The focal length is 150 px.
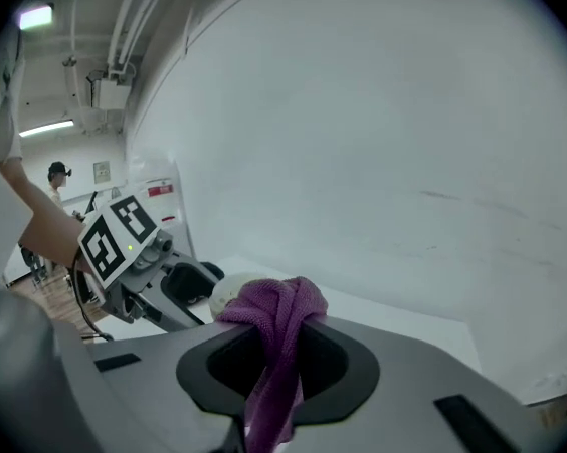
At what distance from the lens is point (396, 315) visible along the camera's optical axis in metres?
0.309

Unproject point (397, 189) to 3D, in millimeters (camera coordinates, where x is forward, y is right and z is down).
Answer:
(315, 279, -94)

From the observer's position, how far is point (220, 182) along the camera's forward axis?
674 millimetres

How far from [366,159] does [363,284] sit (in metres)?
0.359

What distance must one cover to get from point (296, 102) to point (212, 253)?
0.855 meters

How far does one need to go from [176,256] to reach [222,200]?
529 mm

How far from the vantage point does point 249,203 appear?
0.599 m

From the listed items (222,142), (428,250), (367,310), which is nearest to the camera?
(428,250)

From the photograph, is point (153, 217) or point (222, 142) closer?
point (222, 142)

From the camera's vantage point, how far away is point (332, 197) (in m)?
0.416

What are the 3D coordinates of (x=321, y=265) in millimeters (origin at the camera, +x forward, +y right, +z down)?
(484, 125, 130)

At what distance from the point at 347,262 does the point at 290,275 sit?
0.225 metres

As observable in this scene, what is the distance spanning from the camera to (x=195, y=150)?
74.0 centimetres

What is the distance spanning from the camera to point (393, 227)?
338 mm

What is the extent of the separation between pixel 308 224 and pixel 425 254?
347 millimetres

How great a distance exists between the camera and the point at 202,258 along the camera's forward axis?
96.8 centimetres

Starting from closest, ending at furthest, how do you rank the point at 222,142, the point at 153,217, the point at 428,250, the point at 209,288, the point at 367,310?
the point at 209,288 < the point at 428,250 < the point at 367,310 < the point at 222,142 < the point at 153,217

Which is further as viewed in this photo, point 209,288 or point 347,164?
point 347,164

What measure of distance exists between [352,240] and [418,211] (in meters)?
0.191

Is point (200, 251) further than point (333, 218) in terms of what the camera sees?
Yes

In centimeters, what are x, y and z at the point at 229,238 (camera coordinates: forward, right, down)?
(73.0, -26.7, 5.9)

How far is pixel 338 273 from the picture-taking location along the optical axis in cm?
45.3

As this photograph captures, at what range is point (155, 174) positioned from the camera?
0.805 meters
